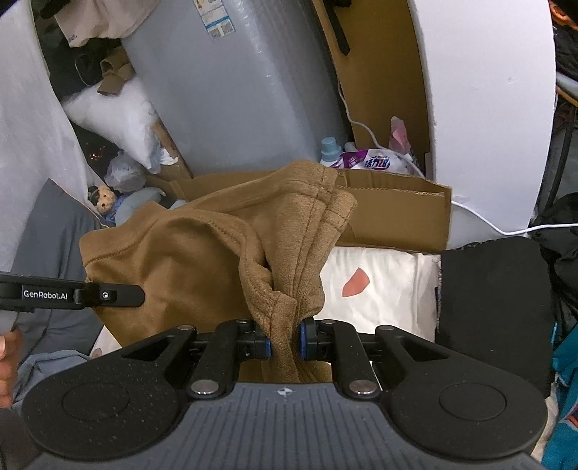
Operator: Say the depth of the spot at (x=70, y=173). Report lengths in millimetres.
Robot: Maybe 696mm.
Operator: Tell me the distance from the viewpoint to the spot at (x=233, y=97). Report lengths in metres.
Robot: It's 0.58m away.
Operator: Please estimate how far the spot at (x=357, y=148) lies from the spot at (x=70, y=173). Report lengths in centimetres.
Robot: Roughly 98cm.
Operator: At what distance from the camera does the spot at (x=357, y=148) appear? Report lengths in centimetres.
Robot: It's 77cm away.
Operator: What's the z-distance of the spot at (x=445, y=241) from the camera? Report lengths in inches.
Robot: Somewhere near 21in.
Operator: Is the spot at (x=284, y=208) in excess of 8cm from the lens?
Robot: Yes
